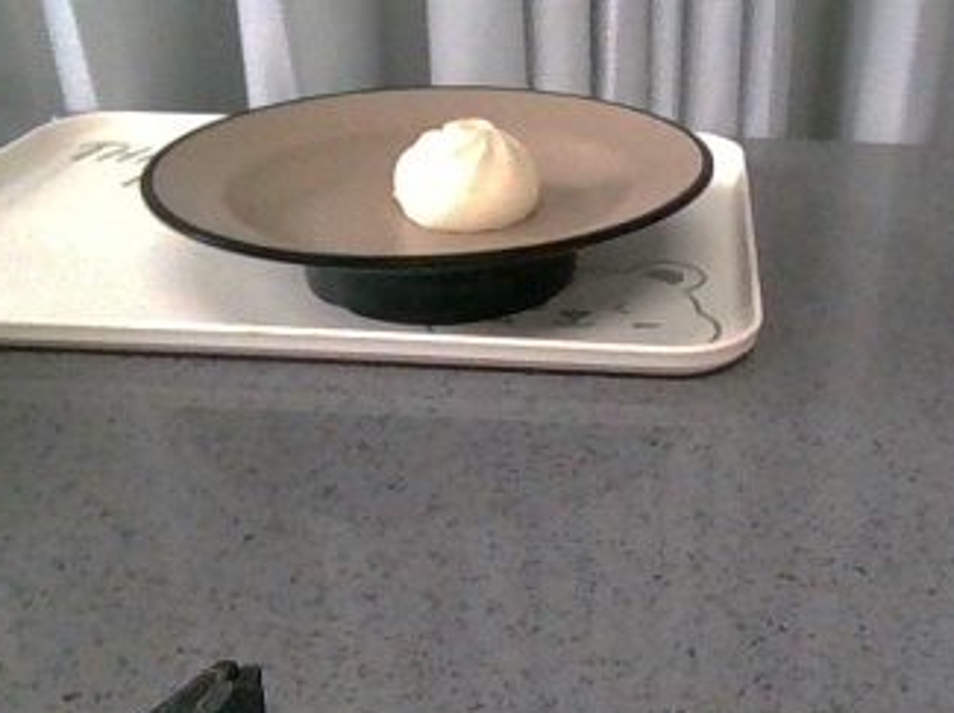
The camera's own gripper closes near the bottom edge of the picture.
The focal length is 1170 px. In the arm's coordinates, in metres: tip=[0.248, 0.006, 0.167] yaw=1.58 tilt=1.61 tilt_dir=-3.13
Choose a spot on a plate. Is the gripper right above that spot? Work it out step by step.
Plate: at (268, 180)
Spot straight below the gripper: below the picture
Error right in the picture ≈ -0.159 m
Error up in the picture ≈ 0.405 m
Picture right, in the arm's axes = (cos(yaw), sin(yaw)) = (cos(1.58), sin(1.58)) = (-0.009, 1.000)
Picture up, in the arm's axes = (-sin(yaw), cos(yaw)) = (-1.000, -0.009)
Move = error right × picture right + error up × picture up = -0.159 × (-0.009, 1.000) + 0.405 × (-1.000, -0.009) = (-0.404, -0.163) m
Target = tip + move = (0.248, 0.006) + (-0.404, -0.163) = (-0.156, -0.157) m
Distance to move = √((-0.404)² + (-0.163)²) = 0.436 m
Lined up (within 0.02 m)? 0.436 ≥ 0.02, so no
